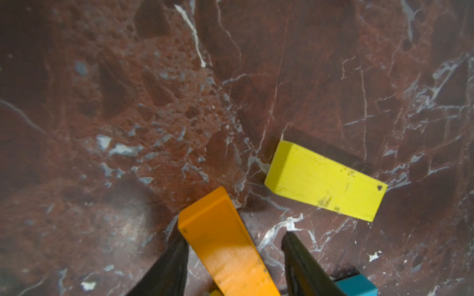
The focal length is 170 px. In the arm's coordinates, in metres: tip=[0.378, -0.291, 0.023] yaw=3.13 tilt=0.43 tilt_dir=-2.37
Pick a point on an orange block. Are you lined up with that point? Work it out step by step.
Orange block: pixel (226, 245)
Going straight down, the gripper lands at: (236, 241)
Gap right in the image ~ -0.008 m
Gap up in the image ~ 0.004 m
Image right, in the arm's axes = (cos(yaw), sin(yaw)) = (cos(3.13), sin(3.13)) = (-1.000, 0.012)
Image up, in the arm's axes = (-sin(yaw), cos(yaw)) = (-0.012, -1.000)
Move = gap right * image right + gap up * image up = -0.008 * (-1.000, 0.012) + 0.004 * (-0.012, -1.000) = (0.008, -0.004) m
Goal = tip + move = (0.378, -0.291) + (0.008, -0.004) = (0.386, -0.295) m
Distance to move = sqrt(0.008**2 + (-0.004)**2) = 0.009 m
Lined up (within 0.02 m)? 0.009 < 0.02, so yes
